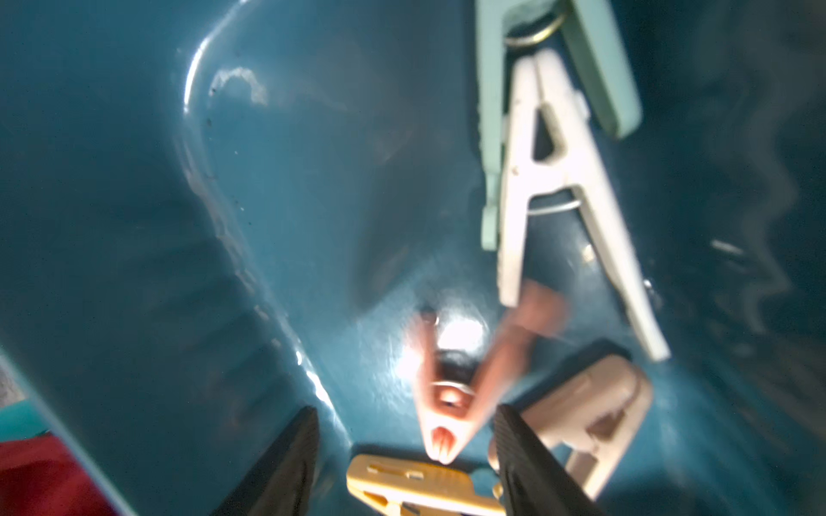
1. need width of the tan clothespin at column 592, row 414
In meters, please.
0.030 meters.
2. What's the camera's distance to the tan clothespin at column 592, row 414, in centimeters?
8.7 centimeters.
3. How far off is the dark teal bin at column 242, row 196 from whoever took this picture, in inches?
4.3 inches.
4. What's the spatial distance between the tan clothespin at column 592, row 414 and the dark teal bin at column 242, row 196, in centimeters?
13.7 centimeters.
